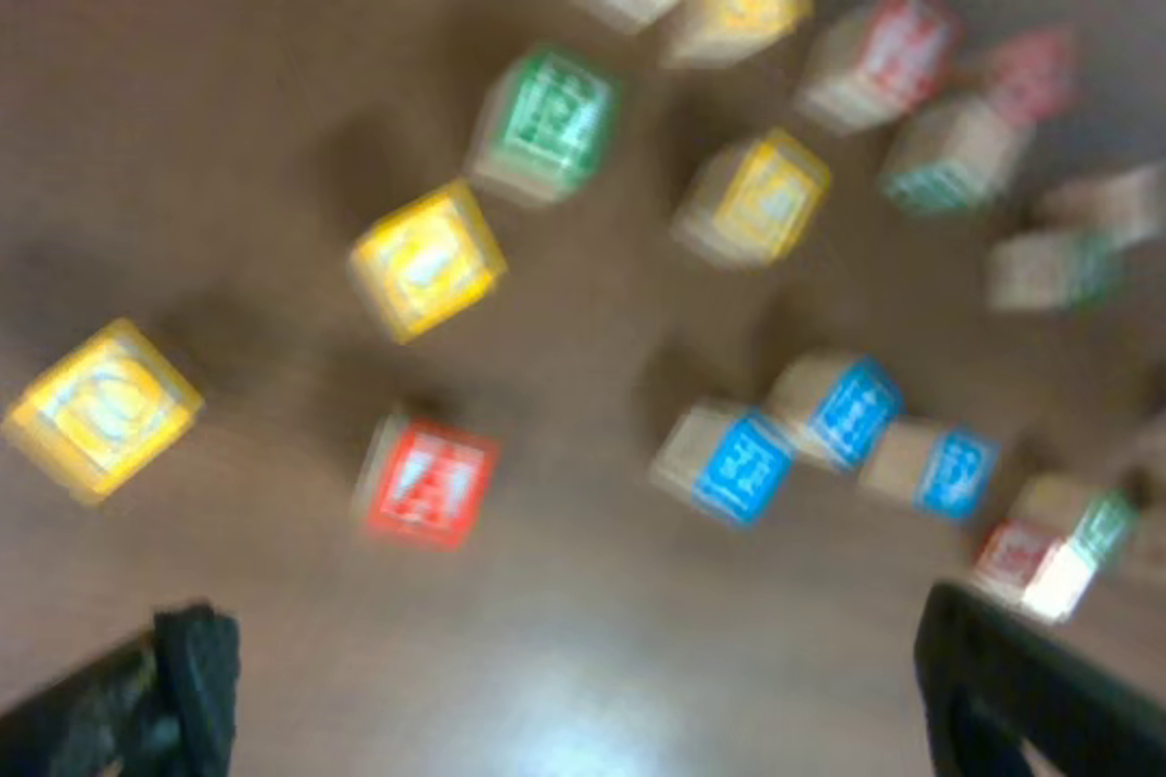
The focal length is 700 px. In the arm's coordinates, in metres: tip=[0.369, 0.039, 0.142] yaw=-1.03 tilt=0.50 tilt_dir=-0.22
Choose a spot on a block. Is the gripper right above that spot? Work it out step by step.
Block: pixel (109, 409)
Where the gripper would land: (406, 462)
Gap right in the image ~ -0.076 m
Gap up in the image ~ 0.019 m
Image right, in the arm's axes = (cos(yaw), sin(yaw)) = (cos(-1.03), sin(-1.03)) = (0.515, -0.857)
Image up, in the arm's axes = (-sin(yaw), cos(yaw)) = (0.857, 0.515)
Move = gap right * image right + gap up * image up = -0.076 * (0.515, -0.857) + 0.019 * (0.857, 0.515) = (-0.023, 0.075) m
Target = tip + move = (0.369, 0.039) + (-0.023, 0.075) = (0.346, 0.114) m
Length of the move = sqrt((-0.023)**2 + 0.075**2) = 0.078 m
Lined up (within 0.02 m)? 0.078 >= 0.02, so no
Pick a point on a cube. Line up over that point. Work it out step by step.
Cube: pixel (741, 219)
Where the gripper would land: (406, 462)
Gap right in the image ~ 0.115 m
Gap up in the image ~ 0.077 m
Image right, in the arm's axes = (cos(yaw), sin(yaw)) = (cos(-1.03), sin(-1.03)) = (0.515, -0.857)
Image up, in the arm's axes = (-sin(yaw), cos(yaw)) = (0.857, 0.515)
Move = gap right * image right + gap up * image up = 0.115 * (0.515, -0.857) + 0.077 * (0.857, 0.515) = (0.125, -0.059) m
Target = tip + move = (0.369, 0.039) + (0.125, -0.059) = (0.494, -0.020) m
Length of the move = sqrt(0.125**2 + (-0.059)**2) = 0.138 m
Lined up before the move (within 0.02 m)? 0.138 >= 0.02, so no
